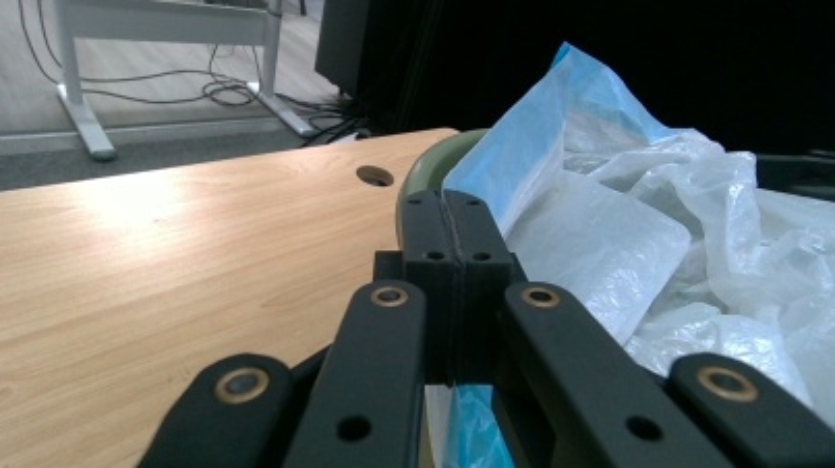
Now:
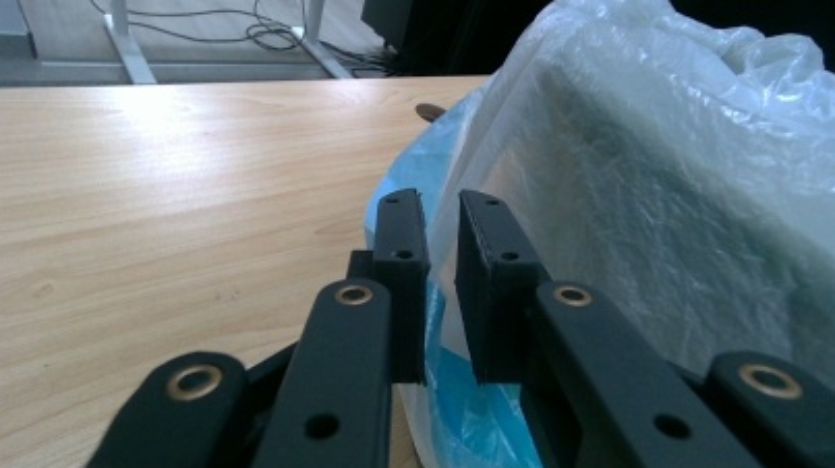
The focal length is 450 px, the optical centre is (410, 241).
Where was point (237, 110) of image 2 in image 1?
[186, 194]
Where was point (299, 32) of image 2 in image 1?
[255, 86]
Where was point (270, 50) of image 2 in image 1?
[227, 106]
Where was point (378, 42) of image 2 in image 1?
[332, 90]
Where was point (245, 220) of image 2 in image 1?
[195, 302]
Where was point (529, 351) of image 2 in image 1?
on the gripper
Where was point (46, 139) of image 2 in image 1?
[1, 244]
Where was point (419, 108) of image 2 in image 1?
[360, 171]
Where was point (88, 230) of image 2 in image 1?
[44, 330]
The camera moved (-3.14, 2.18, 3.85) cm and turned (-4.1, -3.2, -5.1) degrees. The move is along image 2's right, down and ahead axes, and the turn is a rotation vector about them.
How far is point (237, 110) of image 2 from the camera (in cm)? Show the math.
Same point in image 1: (186, 194)
Lens distortion: small
Corrected for the turn = (186, 194) rotated by (4.1, 3.2, 5.1) degrees = (221, 144)
Shift in y = 144 - 110 = 34 px
Pixels from centre = 144 - 241 = -97 px
Depth = (focal length * move down - pixels from centre * move ahead) / shift = (450 * 2.18 - (-97) * 3.85) / 34 = (981 - (-373.45)) / 34 = 1354.45 / 34 = 39.8 cm
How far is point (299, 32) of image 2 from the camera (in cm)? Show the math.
Same point in image 1: (255, 86)
Lens distortion: small
Corrected for the turn = (255, 86) rotated by (4.1, 3.2, 5.1) degrees = (294, 40)
Shift in y = 40 - 32 = 8 px, too small to triangulate
Depth by eye ~ 203.1 cm
